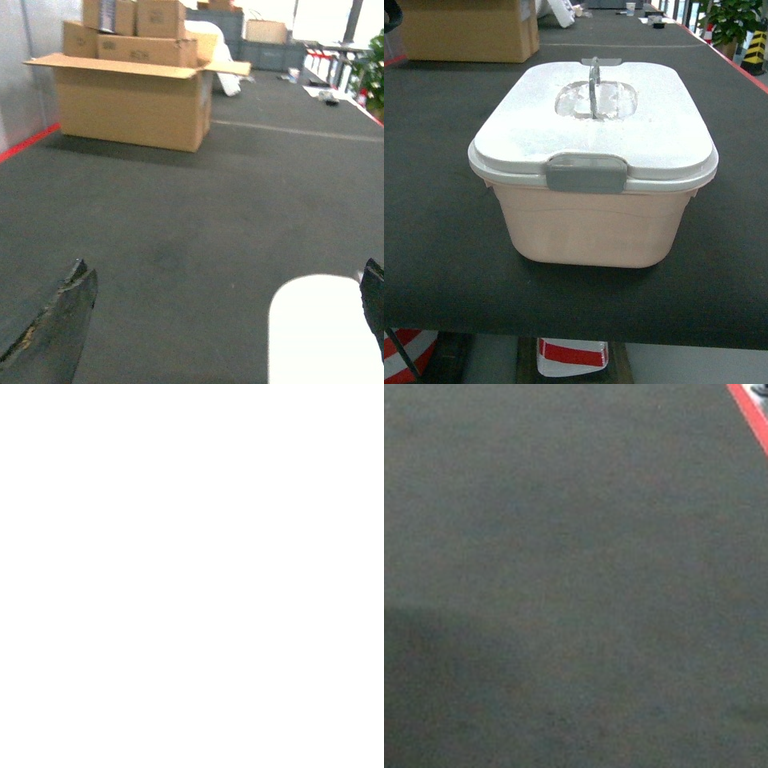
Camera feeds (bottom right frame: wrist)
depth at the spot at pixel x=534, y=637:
55.4 cm.
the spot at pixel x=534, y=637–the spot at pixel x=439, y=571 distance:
13.4 cm.
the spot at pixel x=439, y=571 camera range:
64.8 cm.
